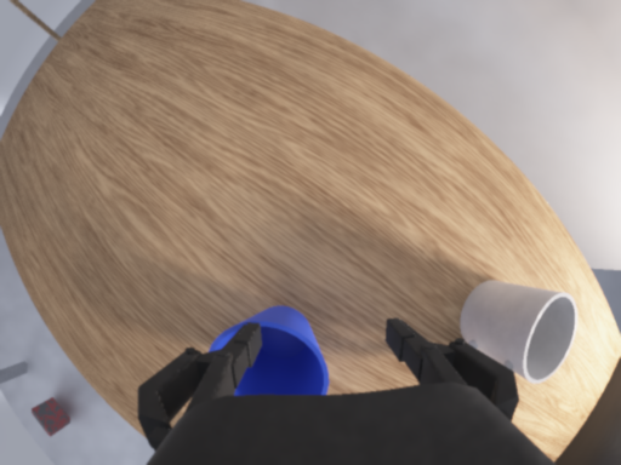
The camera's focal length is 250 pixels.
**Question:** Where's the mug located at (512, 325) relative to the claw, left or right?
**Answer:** right

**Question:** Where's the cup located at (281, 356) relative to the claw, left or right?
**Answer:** left

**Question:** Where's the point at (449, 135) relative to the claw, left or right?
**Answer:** right

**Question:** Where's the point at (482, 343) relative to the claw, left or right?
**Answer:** right

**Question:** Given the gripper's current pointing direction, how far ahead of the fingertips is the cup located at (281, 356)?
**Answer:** 80 mm

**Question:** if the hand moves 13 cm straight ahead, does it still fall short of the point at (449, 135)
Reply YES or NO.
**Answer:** NO

